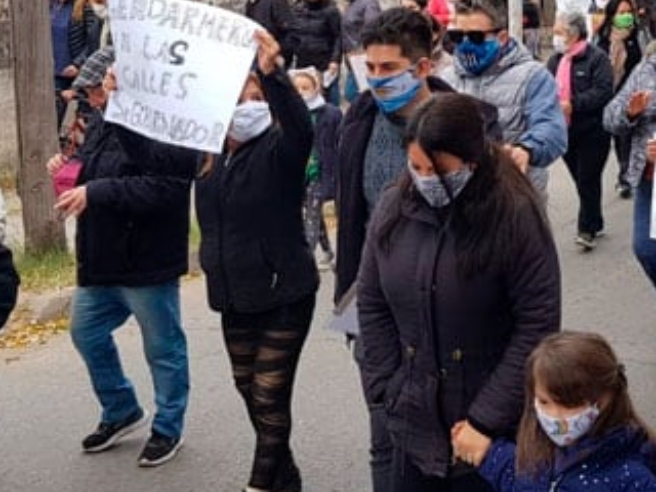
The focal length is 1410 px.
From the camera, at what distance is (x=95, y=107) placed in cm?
594

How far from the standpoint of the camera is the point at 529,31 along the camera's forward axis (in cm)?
2141

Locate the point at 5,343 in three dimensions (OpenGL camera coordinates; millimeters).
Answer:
(-1816, -544, -8278)

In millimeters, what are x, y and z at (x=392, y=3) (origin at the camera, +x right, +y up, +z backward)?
(984, 3734, -21477)

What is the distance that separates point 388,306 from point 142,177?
1.87 m

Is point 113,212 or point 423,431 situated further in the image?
point 113,212

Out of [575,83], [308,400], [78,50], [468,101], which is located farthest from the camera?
[78,50]

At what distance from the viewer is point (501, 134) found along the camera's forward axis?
5122 millimetres

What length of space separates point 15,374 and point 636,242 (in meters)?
3.33

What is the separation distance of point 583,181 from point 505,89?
14.4ft

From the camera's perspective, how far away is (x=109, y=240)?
567 cm

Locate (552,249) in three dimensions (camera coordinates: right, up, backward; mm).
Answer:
(604, -10, -3761)

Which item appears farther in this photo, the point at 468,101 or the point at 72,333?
the point at 72,333

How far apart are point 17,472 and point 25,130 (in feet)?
12.8

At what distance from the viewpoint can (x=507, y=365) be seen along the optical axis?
143 inches

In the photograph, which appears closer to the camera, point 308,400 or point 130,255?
point 130,255

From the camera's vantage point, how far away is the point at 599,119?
9.48m

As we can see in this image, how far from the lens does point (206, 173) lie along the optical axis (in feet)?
17.1

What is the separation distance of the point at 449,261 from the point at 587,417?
27.6 inches

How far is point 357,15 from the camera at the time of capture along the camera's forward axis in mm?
13116

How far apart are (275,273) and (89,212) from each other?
0.95m

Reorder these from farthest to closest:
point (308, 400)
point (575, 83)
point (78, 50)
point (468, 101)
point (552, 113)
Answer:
point (78, 50) > point (575, 83) > point (308, 400) > point (552, 113) > point (468, 101)

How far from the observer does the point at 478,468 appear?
3.56 metres
